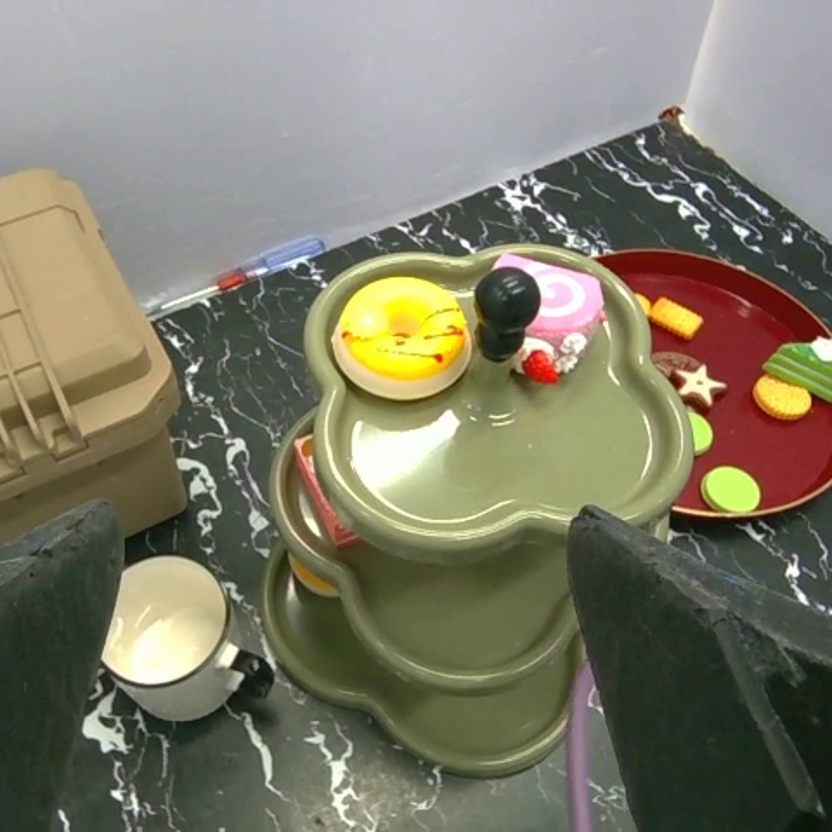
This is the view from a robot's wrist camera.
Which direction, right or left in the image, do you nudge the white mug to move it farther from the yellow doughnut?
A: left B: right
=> A
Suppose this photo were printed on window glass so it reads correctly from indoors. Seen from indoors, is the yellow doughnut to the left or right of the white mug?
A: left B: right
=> B
